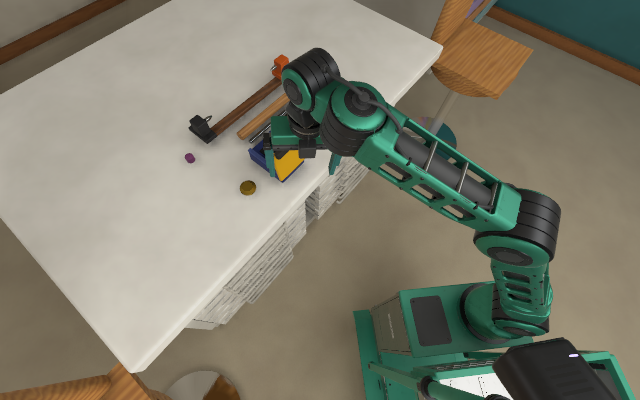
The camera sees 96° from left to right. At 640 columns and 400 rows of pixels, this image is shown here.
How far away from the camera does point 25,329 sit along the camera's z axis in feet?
5.194

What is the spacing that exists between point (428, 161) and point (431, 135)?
40mm

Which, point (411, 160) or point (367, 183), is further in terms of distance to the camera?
point (367, 183)

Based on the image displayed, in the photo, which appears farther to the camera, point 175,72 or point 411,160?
point 175,72

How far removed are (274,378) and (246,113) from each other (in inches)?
52.73

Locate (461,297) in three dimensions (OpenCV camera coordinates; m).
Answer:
(0.459, 0.316, 0.935)

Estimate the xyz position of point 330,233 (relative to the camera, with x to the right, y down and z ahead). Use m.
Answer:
(0.068, 0.218, 1.875)

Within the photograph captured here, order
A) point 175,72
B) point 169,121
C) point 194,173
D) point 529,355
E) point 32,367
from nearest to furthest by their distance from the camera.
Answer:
point 529,355 < point 194,173 < point 169,121 < point 175,72 < point 32,367

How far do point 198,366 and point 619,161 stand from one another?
3.222 meters

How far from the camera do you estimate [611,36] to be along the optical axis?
8.166 feet

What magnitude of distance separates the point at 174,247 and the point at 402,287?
4.349ft

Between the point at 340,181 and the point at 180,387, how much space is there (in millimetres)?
1377

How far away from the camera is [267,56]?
1.289m

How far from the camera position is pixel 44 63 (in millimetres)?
2454

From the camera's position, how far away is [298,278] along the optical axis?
1.745m

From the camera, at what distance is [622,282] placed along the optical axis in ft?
5.887

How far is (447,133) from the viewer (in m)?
2.228

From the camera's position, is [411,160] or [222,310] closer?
[411,160]

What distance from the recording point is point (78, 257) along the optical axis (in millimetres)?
881

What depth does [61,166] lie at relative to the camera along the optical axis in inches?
40.00

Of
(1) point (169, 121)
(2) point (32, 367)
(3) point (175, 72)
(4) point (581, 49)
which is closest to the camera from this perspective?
(1) point (169, 121)

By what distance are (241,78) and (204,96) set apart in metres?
0.174

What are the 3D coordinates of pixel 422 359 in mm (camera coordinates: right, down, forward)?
(493, 767, 1385)
